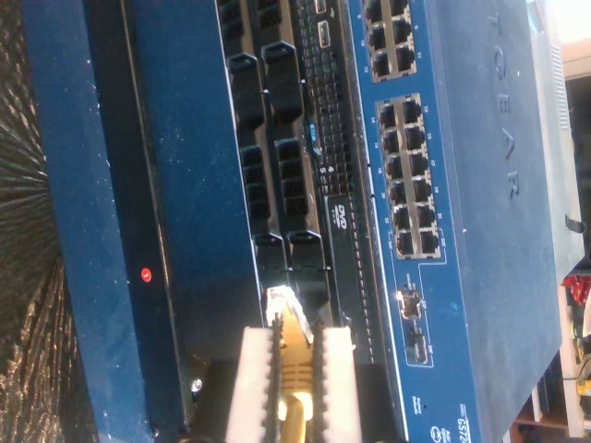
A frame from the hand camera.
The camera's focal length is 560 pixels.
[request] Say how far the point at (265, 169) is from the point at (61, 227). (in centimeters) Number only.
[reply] 16.3
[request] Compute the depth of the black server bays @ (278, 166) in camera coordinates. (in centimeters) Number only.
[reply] 34.2
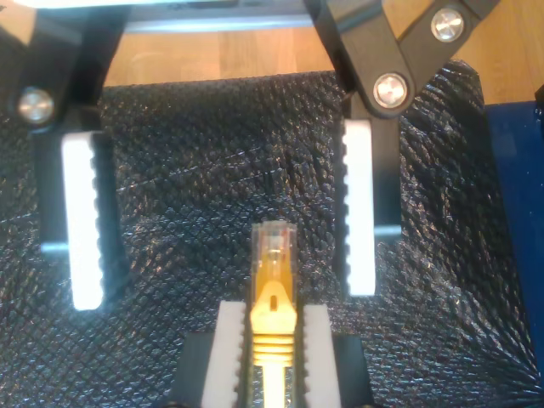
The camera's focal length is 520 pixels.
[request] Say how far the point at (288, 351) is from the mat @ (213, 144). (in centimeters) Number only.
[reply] 35.1
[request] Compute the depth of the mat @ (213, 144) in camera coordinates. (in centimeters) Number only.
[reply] 46.5
